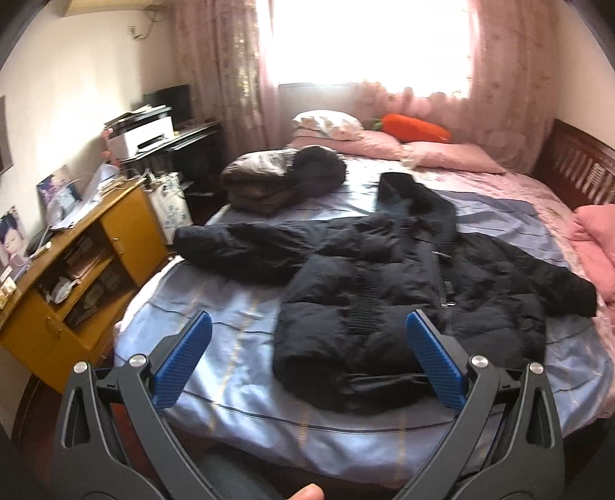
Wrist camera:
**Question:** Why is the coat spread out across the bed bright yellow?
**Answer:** The coat spread out on the bed is black, not bright yellow.

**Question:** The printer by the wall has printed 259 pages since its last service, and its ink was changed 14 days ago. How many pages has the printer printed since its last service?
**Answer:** It has printed 259 pages since its last service.

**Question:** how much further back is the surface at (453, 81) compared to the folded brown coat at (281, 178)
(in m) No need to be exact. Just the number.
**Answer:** 0.32

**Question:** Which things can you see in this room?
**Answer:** There is a bed with dark padded clothing on it, pillows, an orange cushion, a wooden cabinet, a printer, a monitor and curtains.

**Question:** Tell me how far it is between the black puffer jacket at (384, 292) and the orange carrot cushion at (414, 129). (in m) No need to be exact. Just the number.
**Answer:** 1.32

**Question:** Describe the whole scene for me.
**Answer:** This is a bright bedroom seen from above the foot of a bed, with gripper fingers with blue pads in the foreground. Dark padded clothing lies on the bed, one piece spread out and another bundled up. A window with patterned curtains is behind the bed, and a wooden cabinet and a printer are on the left.

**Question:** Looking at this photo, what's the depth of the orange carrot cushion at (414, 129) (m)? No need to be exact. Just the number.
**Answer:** 1.28

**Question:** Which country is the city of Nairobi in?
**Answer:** Nairobi is in Kenya.

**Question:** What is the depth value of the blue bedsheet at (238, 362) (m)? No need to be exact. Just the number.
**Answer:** 0.36

